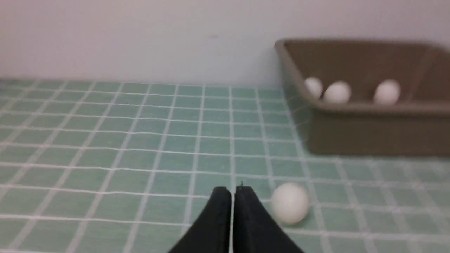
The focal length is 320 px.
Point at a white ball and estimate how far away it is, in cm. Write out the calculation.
Location: (289, 197)
Edge pixels: (284, 184), (296, 222)
Size in pixels = sqrt((296 - 284)**2 + (222 - 184)**2) = 40 px
Physical size ~ 3.9 cm
Distance from the camera = focal length * physical size / size in pixels = 320 * 3.9 / 40 = 31.2 cm
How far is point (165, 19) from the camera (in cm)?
50.0
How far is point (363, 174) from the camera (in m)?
0.36
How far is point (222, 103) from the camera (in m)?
0.50
